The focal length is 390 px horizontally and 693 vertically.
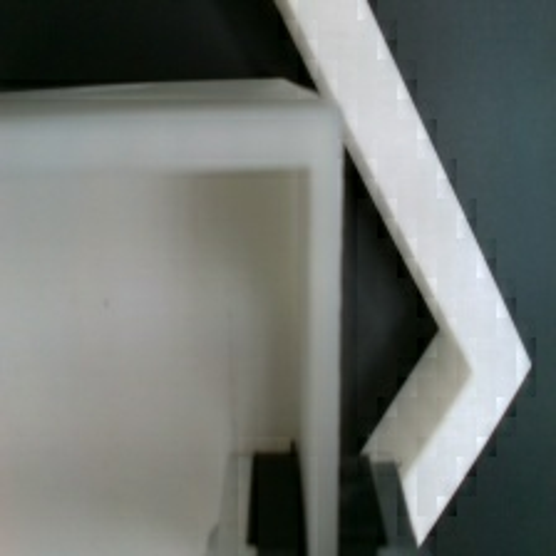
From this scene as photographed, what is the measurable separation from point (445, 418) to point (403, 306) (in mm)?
35

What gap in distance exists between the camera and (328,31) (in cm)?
13.9

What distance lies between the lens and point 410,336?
192 mm

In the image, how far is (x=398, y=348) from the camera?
0.192 metres

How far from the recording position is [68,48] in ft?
0.519

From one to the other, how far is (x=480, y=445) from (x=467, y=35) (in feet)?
0.331

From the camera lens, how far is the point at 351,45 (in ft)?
0.461

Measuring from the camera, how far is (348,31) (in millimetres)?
139

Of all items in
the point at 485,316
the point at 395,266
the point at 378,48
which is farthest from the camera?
the point at 395,266

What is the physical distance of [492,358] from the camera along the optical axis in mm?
166

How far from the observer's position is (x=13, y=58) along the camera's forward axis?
157mm

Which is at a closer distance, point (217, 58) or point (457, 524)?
point (217, 58)

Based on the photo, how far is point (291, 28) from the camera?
15.4cm

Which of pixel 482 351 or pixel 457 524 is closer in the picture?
pixel 482 351

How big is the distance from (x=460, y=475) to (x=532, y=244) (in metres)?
0.074

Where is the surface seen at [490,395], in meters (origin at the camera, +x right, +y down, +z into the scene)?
(0.089, 0.030, 0.169)

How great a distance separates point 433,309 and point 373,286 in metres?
0.029

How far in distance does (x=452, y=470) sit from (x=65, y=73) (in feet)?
0.617

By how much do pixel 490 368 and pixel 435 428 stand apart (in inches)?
1.05

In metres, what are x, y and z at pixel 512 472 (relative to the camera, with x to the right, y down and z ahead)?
(0.122, 0.060, 0.209)

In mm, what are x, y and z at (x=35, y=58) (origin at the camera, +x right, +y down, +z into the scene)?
(-99, -49, 158)

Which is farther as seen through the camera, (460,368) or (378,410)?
(378,410)

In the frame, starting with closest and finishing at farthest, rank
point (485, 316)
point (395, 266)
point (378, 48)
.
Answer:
point (378, 48) < point (485, 316) < point (395, 266)
